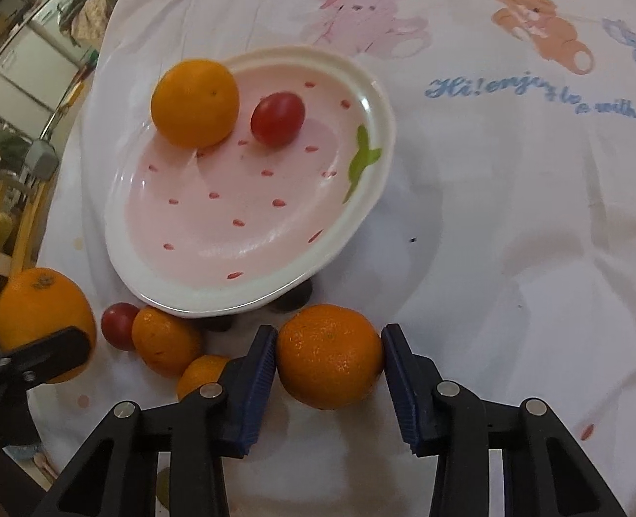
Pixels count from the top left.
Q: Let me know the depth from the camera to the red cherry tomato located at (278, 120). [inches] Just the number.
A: 6.7
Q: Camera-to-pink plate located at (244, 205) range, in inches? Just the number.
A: 7.1
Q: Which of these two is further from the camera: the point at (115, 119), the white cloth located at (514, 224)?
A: point at (115, 119)
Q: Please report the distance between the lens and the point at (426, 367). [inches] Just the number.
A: 3.5
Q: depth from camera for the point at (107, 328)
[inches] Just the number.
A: 6.1
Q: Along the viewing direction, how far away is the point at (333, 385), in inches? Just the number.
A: 4.0
